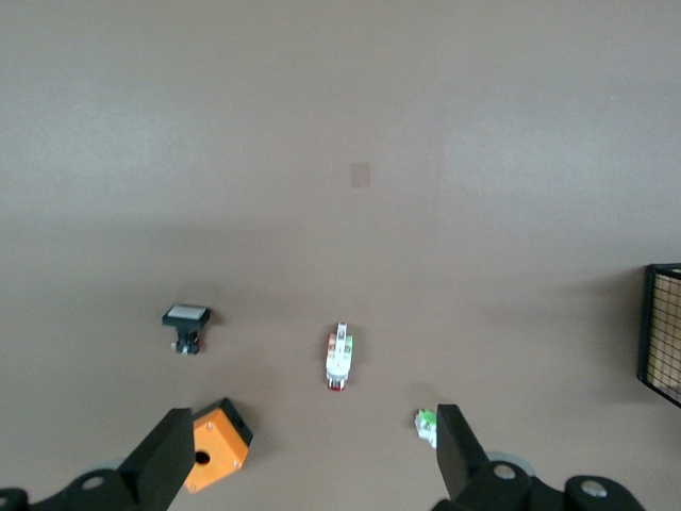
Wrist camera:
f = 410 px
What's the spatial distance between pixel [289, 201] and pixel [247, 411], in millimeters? 291 mm
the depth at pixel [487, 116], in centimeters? 48.6 cm
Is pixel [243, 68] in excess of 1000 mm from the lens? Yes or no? no
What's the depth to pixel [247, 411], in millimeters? 561 mm
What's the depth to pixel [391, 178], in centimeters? 50.1 cm
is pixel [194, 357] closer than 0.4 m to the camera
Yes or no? no
